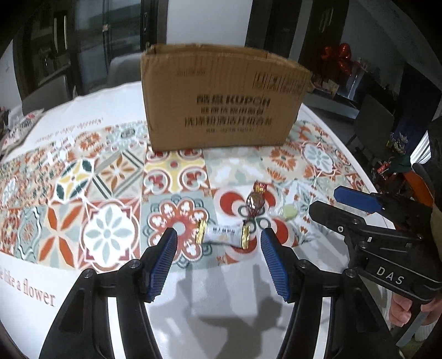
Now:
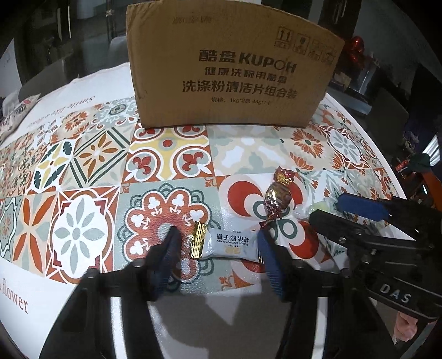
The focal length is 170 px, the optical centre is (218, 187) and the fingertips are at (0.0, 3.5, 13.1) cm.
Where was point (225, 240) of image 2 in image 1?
[218, 232]
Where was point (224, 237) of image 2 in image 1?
[218, 229]
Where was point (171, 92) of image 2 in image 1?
[176, 126]
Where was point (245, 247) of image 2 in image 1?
[232, 236]
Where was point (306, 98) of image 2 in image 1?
[281, 123]
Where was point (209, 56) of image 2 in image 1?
[204, 99]
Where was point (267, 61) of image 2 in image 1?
[247, 99]
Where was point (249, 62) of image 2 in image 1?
[234, 101]
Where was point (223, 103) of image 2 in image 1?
[215, 133]
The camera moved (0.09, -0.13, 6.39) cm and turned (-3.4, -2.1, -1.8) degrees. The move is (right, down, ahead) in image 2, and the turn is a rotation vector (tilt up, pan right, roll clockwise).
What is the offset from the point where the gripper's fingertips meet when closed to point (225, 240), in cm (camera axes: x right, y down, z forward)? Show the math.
Match in image 1: (218, 232)
Lens distortion: too large to triangulate
Depth by eye ≈ 11.4 cm
Right of the camera = (x − centre x) × depth / focal length = (225 − 218) × 11.4 / 170 = 0.5 cm
Down from the camera = (y − centre y) × depth / focal length = (240 − 187) × 11.4 / 170 = 3.6 cm
From the fingertips = (right, down, depth) − fingertips = (0.5, 3.6, 11.4) − (0.0, 3.5, 13.1) = (0.5, 0.1, -1.7) cm
If I closed now, would that point be between the fingertips? yes
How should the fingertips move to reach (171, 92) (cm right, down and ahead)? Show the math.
Match in image 1: (176, 126)
Lens distortion: too large to triangulate
Depth by eye ≈ 15.0 cm
Right of the camera ≈ -4.8 cm
Down from the camera ≈ -9.7 cm
From the fingertips = (right, down, depth) − fingertips = (-4.8, -9.7, 15.0) − (0.0, 3.5, 13.1) = (-4.8, -13.2, 1.9) cm
If I closed now, would that point be between the fingertips? no
